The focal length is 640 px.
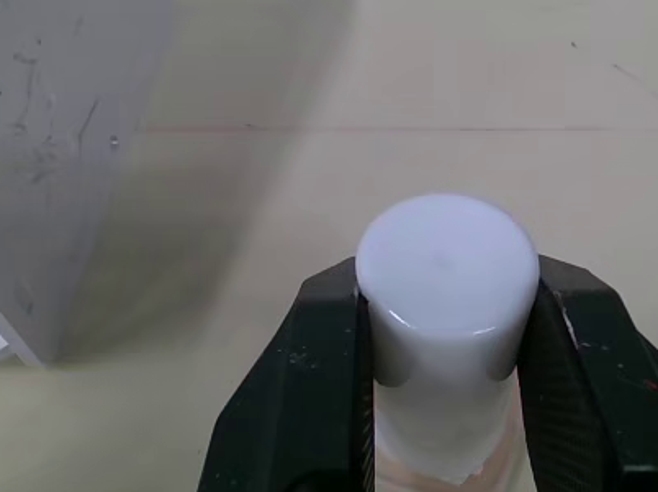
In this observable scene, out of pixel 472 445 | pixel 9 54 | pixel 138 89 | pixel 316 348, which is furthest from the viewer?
pixel 138 89

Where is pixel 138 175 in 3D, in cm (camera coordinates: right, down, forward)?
(-7.1, -2.7, 24.6)

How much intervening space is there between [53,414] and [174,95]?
0.455ft

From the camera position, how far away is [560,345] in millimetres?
70

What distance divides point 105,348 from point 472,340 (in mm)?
154

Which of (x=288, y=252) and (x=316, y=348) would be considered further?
(x=288, y=252)

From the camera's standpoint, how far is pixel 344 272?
0.288 ft

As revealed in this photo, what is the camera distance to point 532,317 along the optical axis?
8.2 cm

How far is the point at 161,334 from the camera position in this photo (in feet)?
0.676

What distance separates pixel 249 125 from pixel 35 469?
0.144 metres

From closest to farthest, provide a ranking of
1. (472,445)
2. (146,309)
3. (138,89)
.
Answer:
1. (472,445)
2. (146,309)
3. (138,89)

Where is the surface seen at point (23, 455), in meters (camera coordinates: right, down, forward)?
(-0.083, 0.057, 0.185)

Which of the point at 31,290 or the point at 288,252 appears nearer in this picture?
the point at 31,290

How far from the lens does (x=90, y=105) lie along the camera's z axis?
216 mm

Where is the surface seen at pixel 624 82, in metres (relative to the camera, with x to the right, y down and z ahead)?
(0.129, -0.072, 0.270)

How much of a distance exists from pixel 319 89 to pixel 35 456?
0.567 feet

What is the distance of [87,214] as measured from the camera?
21.6cm

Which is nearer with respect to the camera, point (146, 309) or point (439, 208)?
point (439, 208)

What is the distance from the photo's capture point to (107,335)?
0.206 metres

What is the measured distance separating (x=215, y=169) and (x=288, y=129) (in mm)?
35

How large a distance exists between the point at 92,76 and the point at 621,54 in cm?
22.3

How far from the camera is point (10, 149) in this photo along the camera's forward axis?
169mm

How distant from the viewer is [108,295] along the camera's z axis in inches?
8.48
